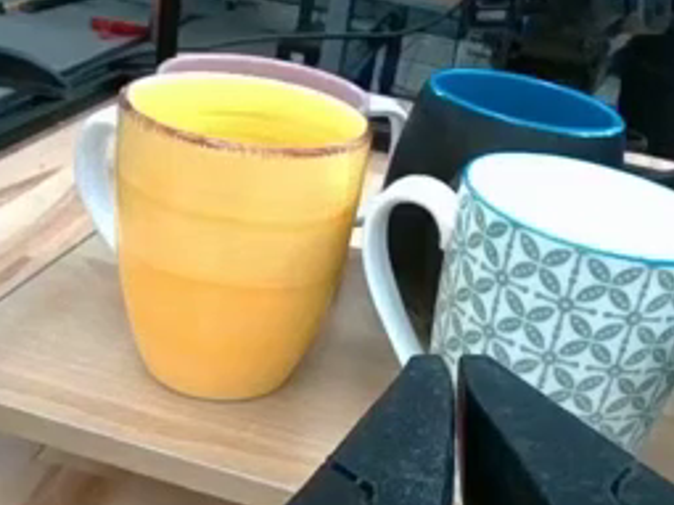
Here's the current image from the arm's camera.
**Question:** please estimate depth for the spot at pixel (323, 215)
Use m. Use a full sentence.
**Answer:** The distance between the camera and the spot at pixel (323, 215) comes out to 0.285 m.

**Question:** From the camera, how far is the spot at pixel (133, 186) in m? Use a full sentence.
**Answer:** From where the picture was taken, the spot at pixel (133, 186) is about 0.279 m away.

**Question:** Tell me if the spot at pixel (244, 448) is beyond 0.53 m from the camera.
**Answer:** No

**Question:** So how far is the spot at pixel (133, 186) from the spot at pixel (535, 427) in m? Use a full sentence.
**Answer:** In the real scene, the spot at pixel (133, 186) and the spot at pixel (535, 427) are separated by 0.217 m, point to point.

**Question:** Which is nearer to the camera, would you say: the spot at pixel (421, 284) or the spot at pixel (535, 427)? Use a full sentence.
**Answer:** Of the spot at pixel (421, 284) and the spot at pixel (535, 427), the lower depth value goes to the spot at pixel (535, 427).

